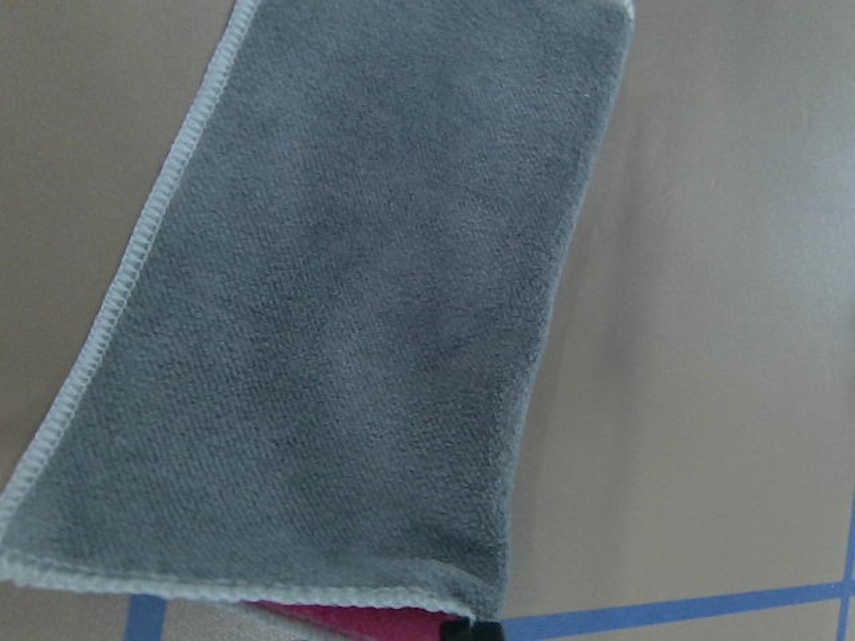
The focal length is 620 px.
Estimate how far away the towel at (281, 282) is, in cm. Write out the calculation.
True size ~ 14.0 cm
Edge pixels: (128, 248), (543, 341)
Apparent size = sqrt((543 - 128)**2 + (341 - 248)**2) = 425 px
Distance = focal length * true size / apparent size = 620 * 14.0 / 425 = 20.4 cm
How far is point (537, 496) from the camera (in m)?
0.25
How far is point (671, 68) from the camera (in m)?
0.28
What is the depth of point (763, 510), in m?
0.33
